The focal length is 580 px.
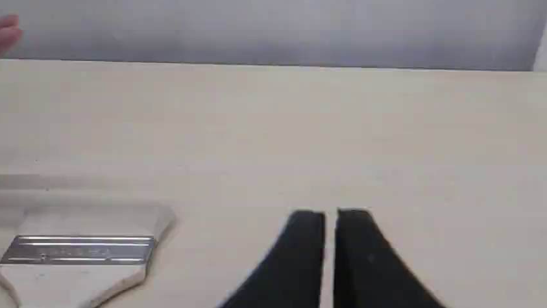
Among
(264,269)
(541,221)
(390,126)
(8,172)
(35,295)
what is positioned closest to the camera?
(264,269)

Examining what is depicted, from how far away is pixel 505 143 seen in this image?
1.752 ft

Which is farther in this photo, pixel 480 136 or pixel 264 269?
pixel 480 136

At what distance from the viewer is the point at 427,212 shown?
444mm

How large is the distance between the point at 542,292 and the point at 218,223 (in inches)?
8.93

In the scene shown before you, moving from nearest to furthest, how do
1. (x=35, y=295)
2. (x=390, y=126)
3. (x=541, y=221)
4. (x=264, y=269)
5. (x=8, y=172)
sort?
1. (x=264, y=269)
2. (x=35, y=295)
3. (x=541, y=221)
4. (x=8, y=172)
5. (x=390, y=126)

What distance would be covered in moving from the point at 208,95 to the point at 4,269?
0.284 m

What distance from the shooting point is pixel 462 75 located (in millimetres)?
668

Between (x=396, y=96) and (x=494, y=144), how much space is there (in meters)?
0.127

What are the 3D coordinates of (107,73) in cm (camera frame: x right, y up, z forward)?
(-18.6, 9.2, 66.9)

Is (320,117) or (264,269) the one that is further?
(320,117)

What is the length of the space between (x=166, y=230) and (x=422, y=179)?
210 millimetres

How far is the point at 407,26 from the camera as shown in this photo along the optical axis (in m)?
0.681

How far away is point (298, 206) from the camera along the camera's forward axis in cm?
45.3

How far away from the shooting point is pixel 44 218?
17.26 inches

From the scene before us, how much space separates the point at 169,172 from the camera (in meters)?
0.495

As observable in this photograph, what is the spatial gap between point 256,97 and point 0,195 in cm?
25.9

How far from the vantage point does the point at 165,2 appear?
0.678 m

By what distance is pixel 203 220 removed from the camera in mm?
440

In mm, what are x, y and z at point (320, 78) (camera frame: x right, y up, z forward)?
(54, 87, 663)

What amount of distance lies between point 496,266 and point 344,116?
234mm

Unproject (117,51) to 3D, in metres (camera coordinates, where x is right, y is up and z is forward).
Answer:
(-0.187, 0.124, 0.713)

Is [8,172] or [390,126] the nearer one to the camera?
[8,172]
